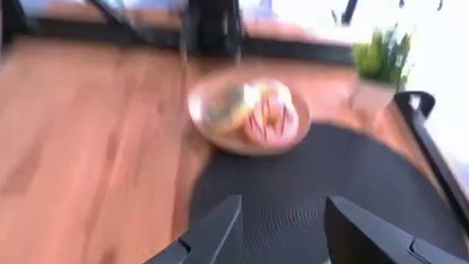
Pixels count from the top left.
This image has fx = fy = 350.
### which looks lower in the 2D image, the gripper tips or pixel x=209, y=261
pixel x=209, y=261

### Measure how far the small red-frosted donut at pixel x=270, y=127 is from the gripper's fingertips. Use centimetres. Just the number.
40.6

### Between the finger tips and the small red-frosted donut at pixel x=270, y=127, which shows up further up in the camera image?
the small red-frosted donut at pixel x=270, y=127

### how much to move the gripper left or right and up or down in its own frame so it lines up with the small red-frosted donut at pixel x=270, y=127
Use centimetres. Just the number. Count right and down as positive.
0.9, 9.2

